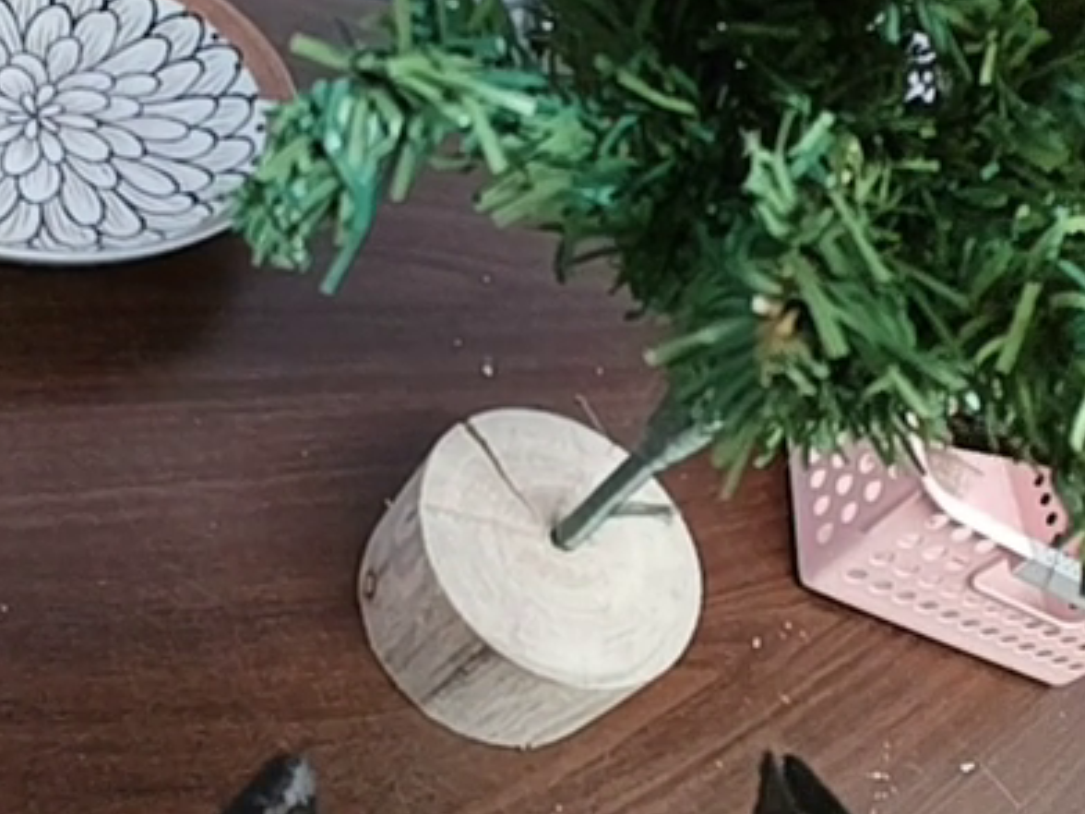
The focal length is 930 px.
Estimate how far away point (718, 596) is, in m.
0.345
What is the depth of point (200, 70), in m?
0.376
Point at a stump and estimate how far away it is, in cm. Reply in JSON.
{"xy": [532, 580], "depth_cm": 24.8}
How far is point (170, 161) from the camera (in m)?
0.346
